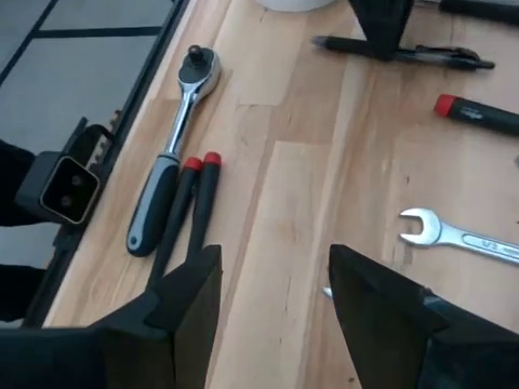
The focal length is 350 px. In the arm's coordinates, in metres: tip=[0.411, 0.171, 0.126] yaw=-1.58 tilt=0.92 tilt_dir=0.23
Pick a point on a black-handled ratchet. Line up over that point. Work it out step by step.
Black-handled ratchet: at (165, 162)
Where the gripper would land: (321, 324)
Gap right in the picture ≈ -0.104 m
Gap up in the picture ≈ 0.121 m
Picture right, in the arm's axes = (cos(yaw), sin(yaw)) = (cos(-1.58), sin(-1.58)) = (-0.009, -1.000)
Picture up, in the arm's axes = (-sin(yaw), cos(yaw)) = (1.000, -0.009)
Move = gap right · picture right + gap up · picture up = -0.104 · (-0.009, -1.000) + 0.121 · (1.000, -0.009) = (0.122, 0.103) m
New position = tip + move = (0.411, 0.171) + (0.122, 0.103) = (0.533, 0.274) m
Length of the move = √(0.122² + 0.103²) = 0.160 m
Lined up already (within 0.02 m)? 0.160 ≥ 0.02, so no
